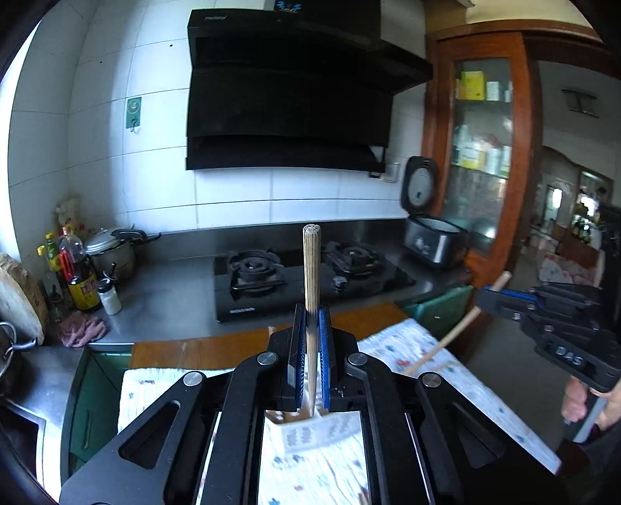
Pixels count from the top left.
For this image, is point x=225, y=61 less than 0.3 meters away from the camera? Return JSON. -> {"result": false}
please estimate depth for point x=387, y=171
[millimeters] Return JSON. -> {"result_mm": 1189}
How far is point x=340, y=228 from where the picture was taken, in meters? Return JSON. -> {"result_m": 1.193}
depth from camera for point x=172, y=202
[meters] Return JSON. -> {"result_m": 0.865}
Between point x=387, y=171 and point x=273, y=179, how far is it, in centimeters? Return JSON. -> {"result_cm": 60.8}
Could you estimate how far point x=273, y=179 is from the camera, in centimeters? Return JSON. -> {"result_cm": 99.6}
